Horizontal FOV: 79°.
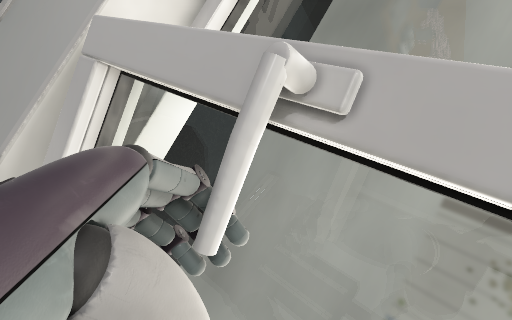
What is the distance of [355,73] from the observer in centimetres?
18.1

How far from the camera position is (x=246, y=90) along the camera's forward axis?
0.244 m

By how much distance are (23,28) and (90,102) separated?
72.2cm

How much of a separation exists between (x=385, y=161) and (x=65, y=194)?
15.7 centimetres

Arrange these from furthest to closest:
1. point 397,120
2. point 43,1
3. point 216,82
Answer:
point 43,1 → point 216,82 → point 397,120

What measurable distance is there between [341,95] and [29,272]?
0.167m

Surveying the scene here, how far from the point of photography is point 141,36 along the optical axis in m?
0.356

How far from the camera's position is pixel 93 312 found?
7.0cm

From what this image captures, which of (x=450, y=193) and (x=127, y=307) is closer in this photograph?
(x=127, y=307)

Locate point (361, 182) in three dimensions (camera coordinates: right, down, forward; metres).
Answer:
(0.692, 0.148, 2.029)

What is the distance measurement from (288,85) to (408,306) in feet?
6.110

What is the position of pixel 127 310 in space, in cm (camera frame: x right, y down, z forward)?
(-3.0, 3.6, 7.3)

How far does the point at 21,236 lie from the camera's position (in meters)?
0.061

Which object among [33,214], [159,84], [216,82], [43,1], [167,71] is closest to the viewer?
[33,214]

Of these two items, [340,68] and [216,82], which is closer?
[340,68]

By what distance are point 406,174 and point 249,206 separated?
223.2 centimetres

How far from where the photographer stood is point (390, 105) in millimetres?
176

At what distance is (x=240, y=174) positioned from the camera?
17.5 centimetres

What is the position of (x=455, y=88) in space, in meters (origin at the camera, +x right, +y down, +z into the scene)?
(0.102, -0.036, 0.158)

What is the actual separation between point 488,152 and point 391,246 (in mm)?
1860

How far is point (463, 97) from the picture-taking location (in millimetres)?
155

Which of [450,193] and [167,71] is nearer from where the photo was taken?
[450,193]

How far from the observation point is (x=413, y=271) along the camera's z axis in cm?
170.0
